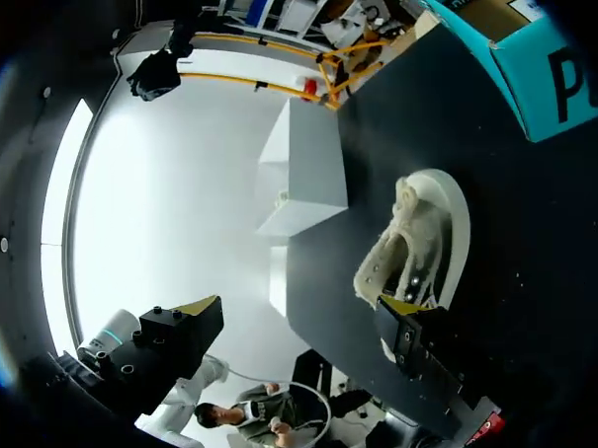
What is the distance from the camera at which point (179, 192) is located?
146.8 cm

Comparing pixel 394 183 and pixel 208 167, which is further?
pixel 208 167

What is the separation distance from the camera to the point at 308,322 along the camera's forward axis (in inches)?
23.38

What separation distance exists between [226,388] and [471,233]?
194.7 centimetres

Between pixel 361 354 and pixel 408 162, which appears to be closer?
pixel 408 162

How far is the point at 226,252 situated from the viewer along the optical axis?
5.085ft

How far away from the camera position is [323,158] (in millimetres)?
462

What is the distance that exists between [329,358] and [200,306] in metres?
0.499

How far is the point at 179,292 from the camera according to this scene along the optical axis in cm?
136.1

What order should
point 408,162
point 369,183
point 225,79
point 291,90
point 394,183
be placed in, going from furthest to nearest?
1. point 291,90
2. point 225,79
3. point 369,183
4. point 394,183
5. point 408,162

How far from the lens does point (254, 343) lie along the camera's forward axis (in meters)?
1.501

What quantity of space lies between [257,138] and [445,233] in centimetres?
185.3

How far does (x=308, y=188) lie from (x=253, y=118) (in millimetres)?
1717

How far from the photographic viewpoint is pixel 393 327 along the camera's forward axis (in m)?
0.081

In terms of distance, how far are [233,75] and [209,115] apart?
2.041 feet

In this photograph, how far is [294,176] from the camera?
1.380 feet

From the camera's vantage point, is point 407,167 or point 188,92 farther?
point 188,92

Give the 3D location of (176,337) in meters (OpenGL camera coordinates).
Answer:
(-0.049, -0.045, -0.064)

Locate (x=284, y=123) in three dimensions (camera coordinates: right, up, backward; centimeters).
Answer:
(-4.5, 30.1, -57.5)

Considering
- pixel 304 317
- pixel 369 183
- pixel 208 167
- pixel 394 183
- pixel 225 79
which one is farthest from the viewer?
pixel 208 167

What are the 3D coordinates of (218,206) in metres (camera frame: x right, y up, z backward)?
(-0.636, 0.139, -1.576)

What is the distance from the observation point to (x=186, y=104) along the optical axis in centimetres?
157.2

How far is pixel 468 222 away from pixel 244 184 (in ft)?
5.454
